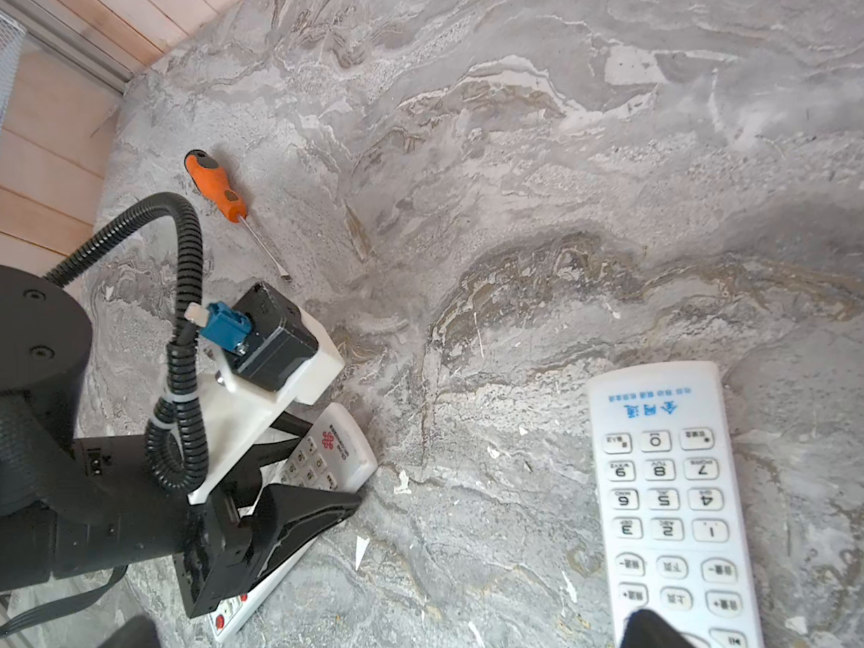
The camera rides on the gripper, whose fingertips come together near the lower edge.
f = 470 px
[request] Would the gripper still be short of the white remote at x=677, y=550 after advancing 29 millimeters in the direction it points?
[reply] Yes
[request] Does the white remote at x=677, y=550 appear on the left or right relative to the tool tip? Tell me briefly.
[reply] Right, I think.
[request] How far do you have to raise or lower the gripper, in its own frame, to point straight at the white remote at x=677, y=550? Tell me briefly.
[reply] The gripper should go 50 millimeters down.
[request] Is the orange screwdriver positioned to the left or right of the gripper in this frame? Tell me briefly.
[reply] Left!
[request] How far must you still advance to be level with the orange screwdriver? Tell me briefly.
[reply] Looks like 409 millimeters.
